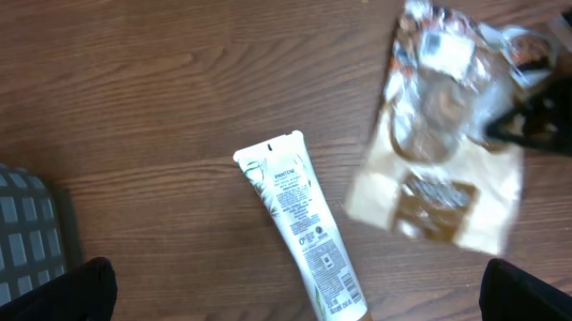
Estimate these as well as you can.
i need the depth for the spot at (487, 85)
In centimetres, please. About 34.1 centimetres
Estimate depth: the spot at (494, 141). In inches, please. About 13.5 inches
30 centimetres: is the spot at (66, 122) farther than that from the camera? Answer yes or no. Yes
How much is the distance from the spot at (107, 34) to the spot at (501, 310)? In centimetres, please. About 45.9 centimetres
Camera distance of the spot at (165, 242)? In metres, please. About 0.382 metres
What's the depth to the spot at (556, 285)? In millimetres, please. About 336 millimetres
